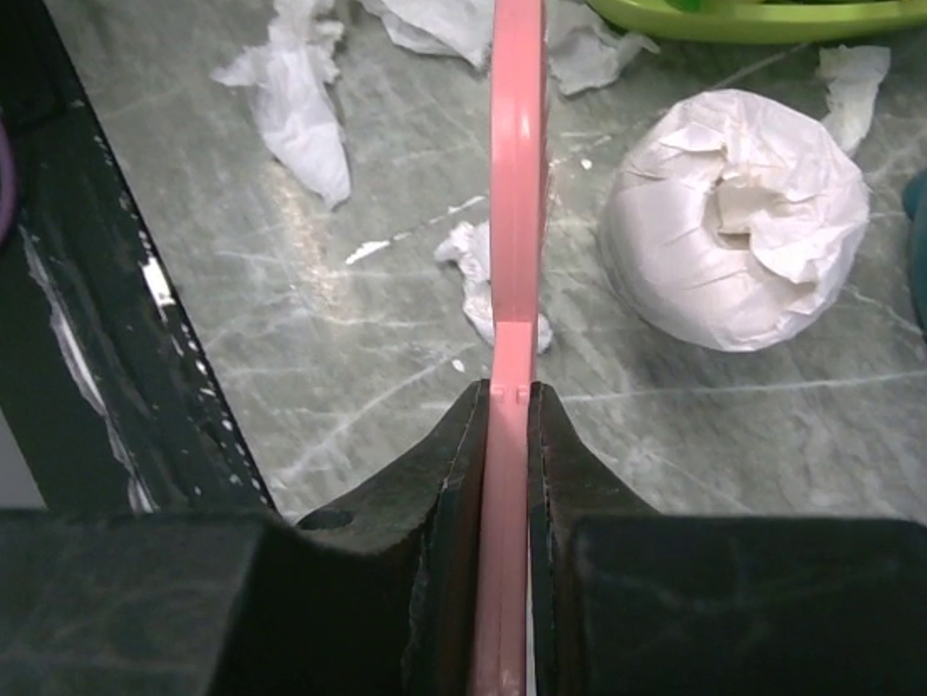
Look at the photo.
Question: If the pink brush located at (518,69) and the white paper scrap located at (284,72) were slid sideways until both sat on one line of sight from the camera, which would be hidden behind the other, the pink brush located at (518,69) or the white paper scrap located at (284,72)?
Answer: the white paper scrap

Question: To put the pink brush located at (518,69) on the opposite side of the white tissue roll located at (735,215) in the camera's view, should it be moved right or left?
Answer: right

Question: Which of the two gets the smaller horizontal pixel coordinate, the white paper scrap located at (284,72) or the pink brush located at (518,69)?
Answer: the white paper scrap

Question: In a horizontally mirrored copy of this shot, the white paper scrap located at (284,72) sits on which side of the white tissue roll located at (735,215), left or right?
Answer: right

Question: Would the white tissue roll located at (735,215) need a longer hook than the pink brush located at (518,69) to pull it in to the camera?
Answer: yes

